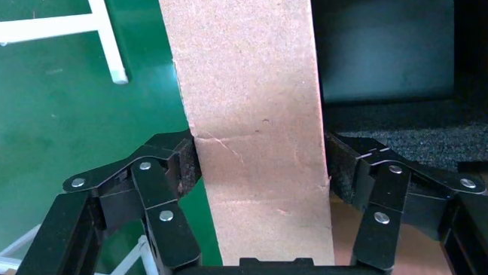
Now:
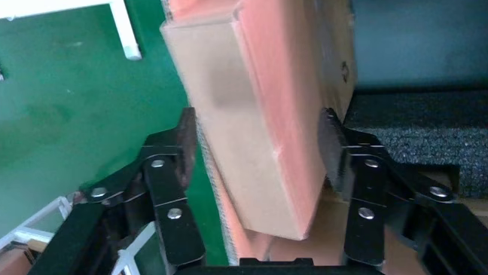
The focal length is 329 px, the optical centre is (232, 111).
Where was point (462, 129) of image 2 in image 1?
[417, 130]
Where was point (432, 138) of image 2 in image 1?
[394, 139]
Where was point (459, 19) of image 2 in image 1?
[410, 41]
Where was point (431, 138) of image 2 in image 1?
[394, 139]
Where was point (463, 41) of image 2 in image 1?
[415, 59]
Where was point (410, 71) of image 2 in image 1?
[374, 85]
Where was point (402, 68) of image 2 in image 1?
[367, 83]
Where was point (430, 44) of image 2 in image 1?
[388, 62]
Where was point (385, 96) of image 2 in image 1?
[354, 107]
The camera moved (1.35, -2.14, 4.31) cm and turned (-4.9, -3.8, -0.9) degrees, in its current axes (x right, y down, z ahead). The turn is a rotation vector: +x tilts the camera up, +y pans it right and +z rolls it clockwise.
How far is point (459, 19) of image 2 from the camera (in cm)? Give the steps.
In image 1: (410, 41)
Lens distortion: small
With the camera's turn undone = (410, 41) rotated by (4.9, 3.8, 0.9) degrees = (445, 11)
Parallax in x = 445 − 459 = -14 px
Pixels from centre = 445 − 232 = 213 px
Depth = (focal length × move right − pixels from centre × move ahead) ÷ parallax = (329 × 1.35 − 213 × 4.31) ÷ (-14) = (444.15 − 918.03) ÷ (-14) = -473.88 ÷ (-14) = 33.8 cm
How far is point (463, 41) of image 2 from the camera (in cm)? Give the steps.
In image 1: (415, 59)
Lens distortion: small
With the camera's turn undone = (415, 59) rotated by (4.9, 3.8, 0.9) degrees = (449, 30)
Parallax in x = 449 − 463 = -14 px
Pixels from centre = 449 − 232 = 217 px
Depth = (focal length × move right − pixels from centre × move ahead) ÷ parallax = (329 × 1.35 − 217 × 4.31) ÷ (-14) = (444.15 − 935.27) ÷ (-14) = -491.12 ÷ (-14) = 35.1 cm
